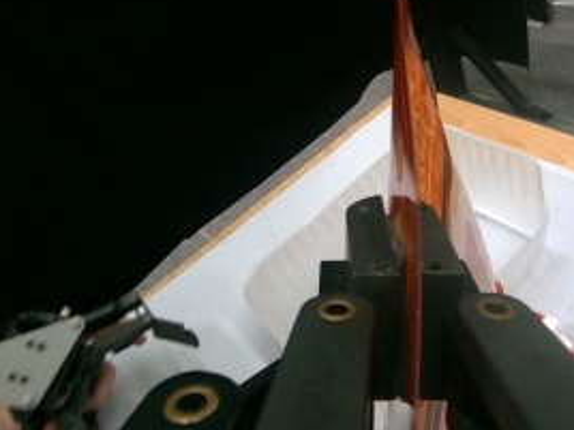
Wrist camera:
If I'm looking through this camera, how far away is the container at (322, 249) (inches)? 16.5
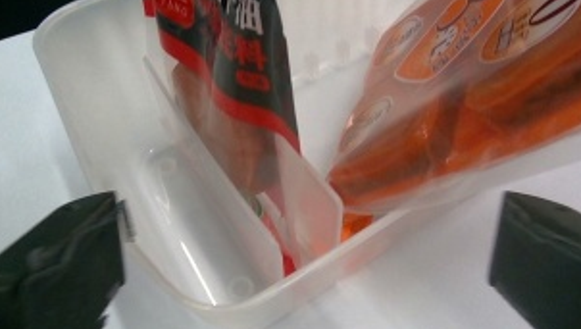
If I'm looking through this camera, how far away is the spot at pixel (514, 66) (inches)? 5.3
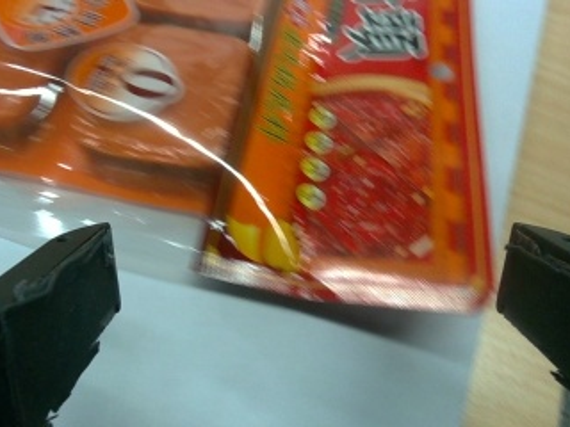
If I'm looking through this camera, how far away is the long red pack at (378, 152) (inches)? 5.4
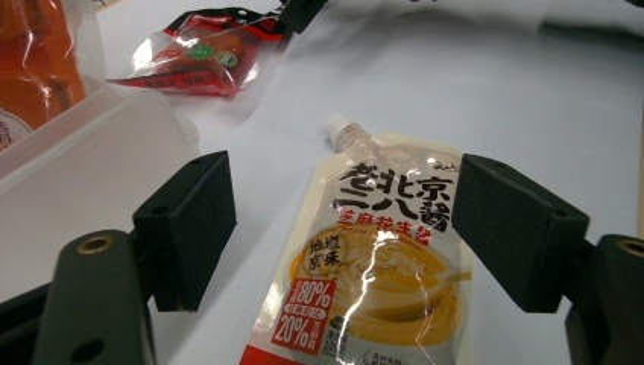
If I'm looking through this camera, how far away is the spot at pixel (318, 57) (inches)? 11.4
